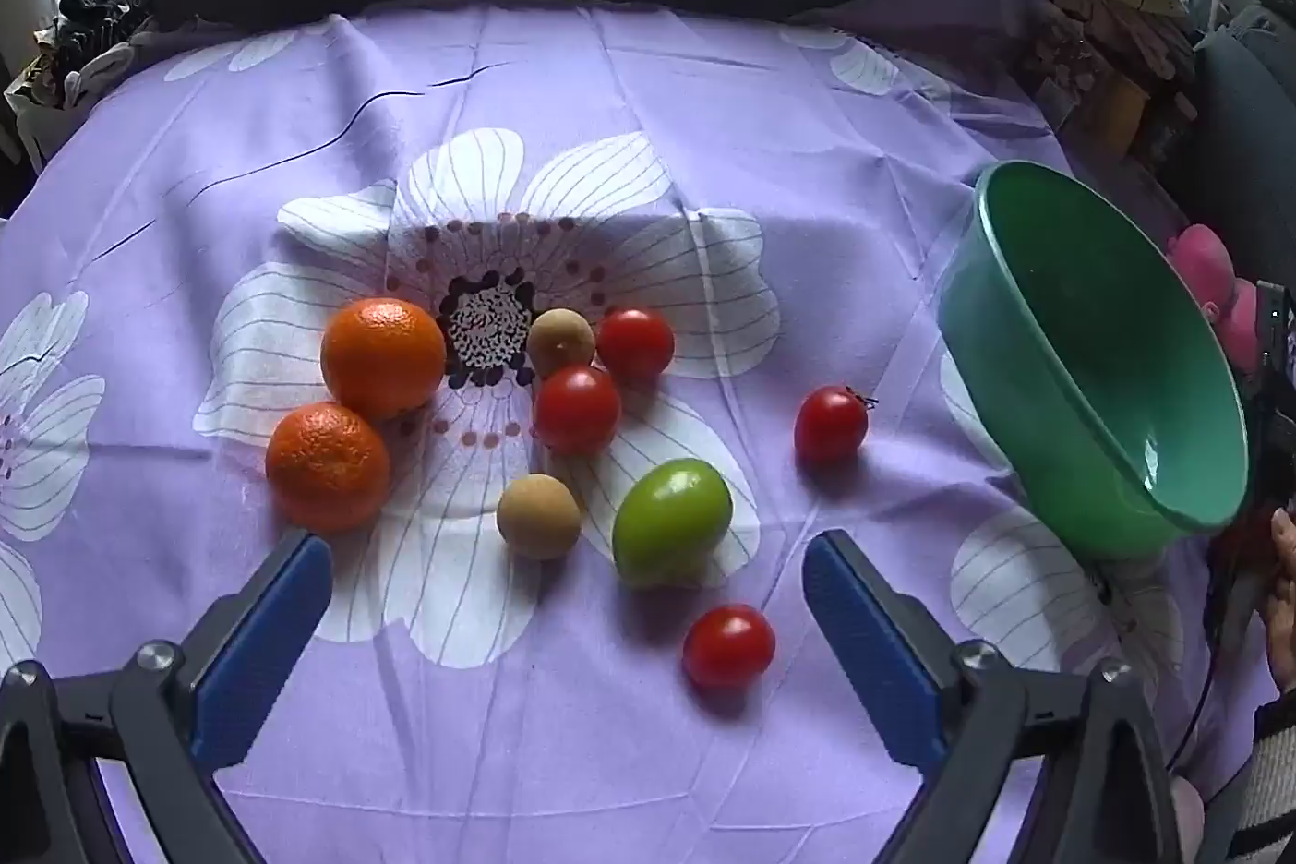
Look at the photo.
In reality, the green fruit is 4 cm wide.
